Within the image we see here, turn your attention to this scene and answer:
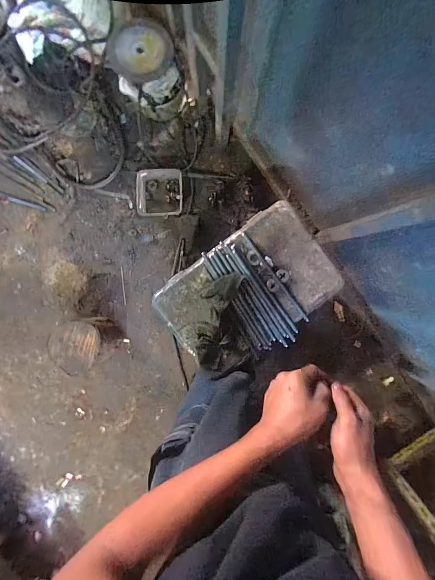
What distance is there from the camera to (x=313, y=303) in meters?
0.88

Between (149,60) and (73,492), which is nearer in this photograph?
(149,60)

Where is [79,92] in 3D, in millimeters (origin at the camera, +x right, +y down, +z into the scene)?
(-495, -705, 1075)

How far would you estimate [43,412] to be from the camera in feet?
4.27

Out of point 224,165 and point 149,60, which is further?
point 224,165

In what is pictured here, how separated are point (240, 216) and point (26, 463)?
1.44 metres

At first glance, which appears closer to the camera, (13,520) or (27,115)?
(27,115)

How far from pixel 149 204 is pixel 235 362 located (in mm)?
725

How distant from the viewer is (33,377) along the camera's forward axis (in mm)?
1273

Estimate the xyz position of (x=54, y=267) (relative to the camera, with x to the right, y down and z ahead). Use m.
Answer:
(-0.668, -0.091, 1.230)

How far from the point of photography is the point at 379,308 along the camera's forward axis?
107.1 centimetres

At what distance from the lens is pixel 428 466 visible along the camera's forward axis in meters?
1.32

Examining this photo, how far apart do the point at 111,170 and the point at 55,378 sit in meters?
0.91

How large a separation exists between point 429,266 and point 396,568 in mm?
571

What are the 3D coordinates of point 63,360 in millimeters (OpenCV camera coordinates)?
(-551, 251, 1076)

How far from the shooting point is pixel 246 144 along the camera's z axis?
1.10m

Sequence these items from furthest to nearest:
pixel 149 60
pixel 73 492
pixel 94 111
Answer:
pixel 73 492
pixel 94 111
pixel 149 60

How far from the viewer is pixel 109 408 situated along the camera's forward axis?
50.69 inches

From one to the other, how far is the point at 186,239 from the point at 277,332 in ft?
1.90

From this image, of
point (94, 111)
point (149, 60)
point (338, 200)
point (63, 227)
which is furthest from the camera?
point (63, 227)

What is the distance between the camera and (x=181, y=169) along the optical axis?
47.09 inches

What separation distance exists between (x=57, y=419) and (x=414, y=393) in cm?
150.0

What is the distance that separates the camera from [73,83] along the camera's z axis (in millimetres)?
1063
